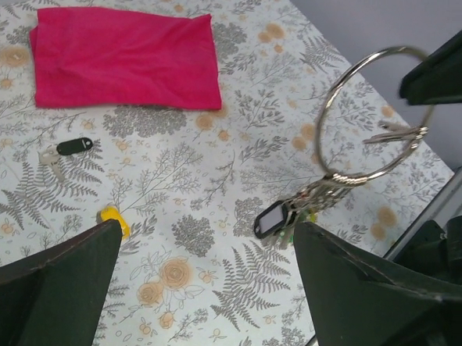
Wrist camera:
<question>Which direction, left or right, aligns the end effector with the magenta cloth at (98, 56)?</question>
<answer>Left</answer>
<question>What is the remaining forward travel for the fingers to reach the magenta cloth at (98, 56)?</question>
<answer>38.6 cm</answer>
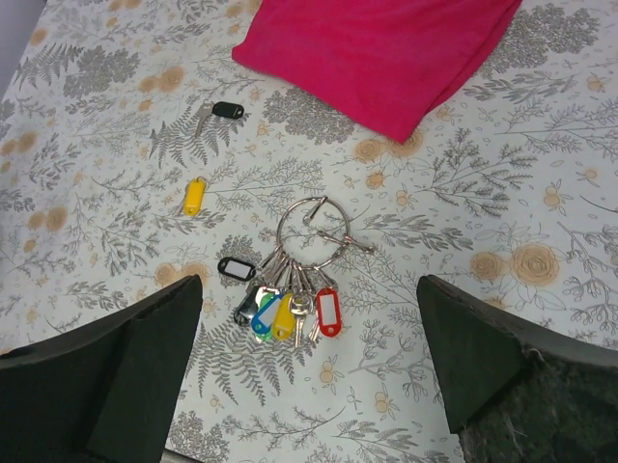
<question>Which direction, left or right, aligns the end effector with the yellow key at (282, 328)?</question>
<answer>Left</answer>
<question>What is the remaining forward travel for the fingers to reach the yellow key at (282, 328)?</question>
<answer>9.5 cm</answer>
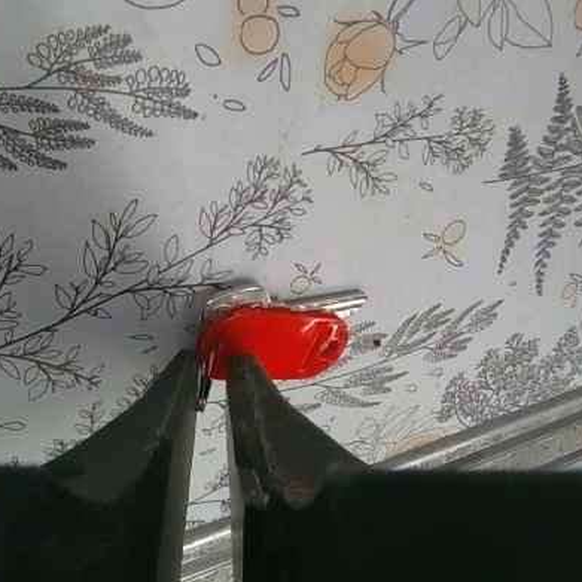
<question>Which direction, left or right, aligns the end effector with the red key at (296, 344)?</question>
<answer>Right</answer>
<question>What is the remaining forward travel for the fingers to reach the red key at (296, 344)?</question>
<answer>0.7 cm</answer>
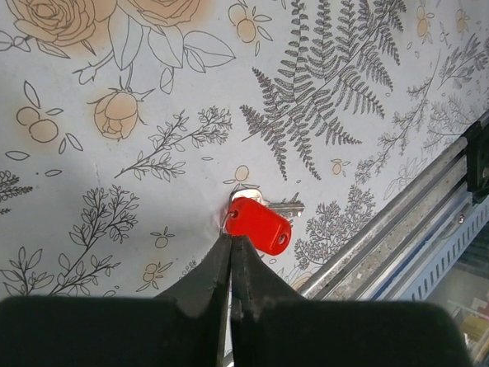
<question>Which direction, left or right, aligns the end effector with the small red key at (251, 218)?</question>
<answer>Right</answer>
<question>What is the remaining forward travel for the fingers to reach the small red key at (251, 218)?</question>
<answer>1.5 cm</answer>
